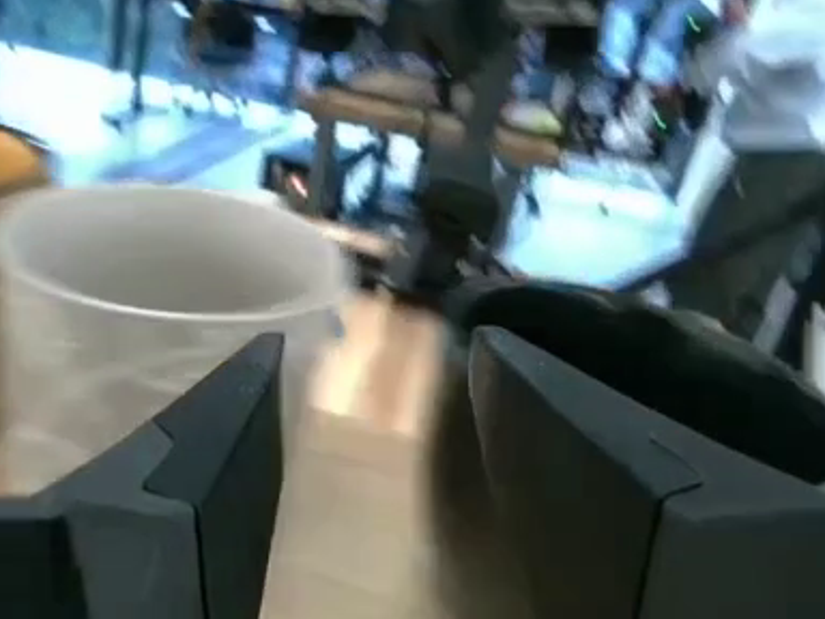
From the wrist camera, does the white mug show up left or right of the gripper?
left
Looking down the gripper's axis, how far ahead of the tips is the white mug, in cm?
13.0
